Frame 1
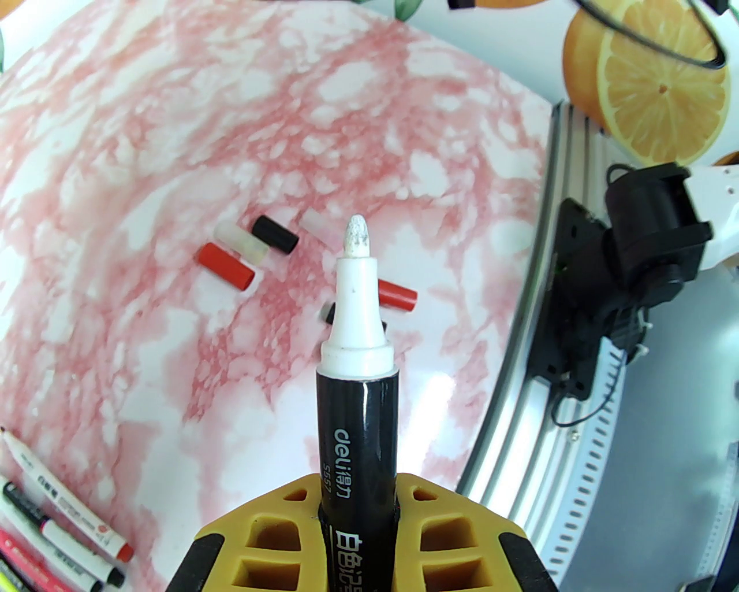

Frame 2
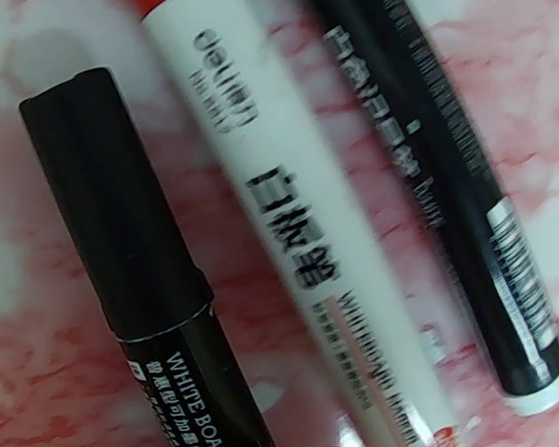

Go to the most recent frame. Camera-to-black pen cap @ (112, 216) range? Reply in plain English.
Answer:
Along the camera's viewing axis, the black pen cap @ (112, 216) is 0.081 m out.
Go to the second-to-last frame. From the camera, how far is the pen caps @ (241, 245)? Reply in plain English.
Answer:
Relative to the camera, the pen caps @ (241, 245) sit at a depth of 0.252 m.
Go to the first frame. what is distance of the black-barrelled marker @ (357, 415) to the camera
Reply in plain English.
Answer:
The black-barrelled marker @ (357, 415) is at a depth of 0.064 m.
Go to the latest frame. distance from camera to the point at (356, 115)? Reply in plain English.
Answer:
The distance from the camera to the point at (356, 115) is 0.101 m.
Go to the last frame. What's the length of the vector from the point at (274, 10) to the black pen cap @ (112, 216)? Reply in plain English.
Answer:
The segment joining the point at (274, 10) and the black pen cap @ (112, 216) has a length of 0.043 m.
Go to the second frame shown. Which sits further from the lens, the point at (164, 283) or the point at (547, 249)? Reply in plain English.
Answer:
Looking at the point at (547, 249) and the point at (164, 283), the one further back is the point at (547, 249).
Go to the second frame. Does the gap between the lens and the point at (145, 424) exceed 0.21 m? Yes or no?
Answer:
No.
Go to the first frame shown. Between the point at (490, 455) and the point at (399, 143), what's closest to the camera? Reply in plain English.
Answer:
Of the point at (399, 143) and the point at (490, 455), the one nearer the lens is the point at (490, 455).
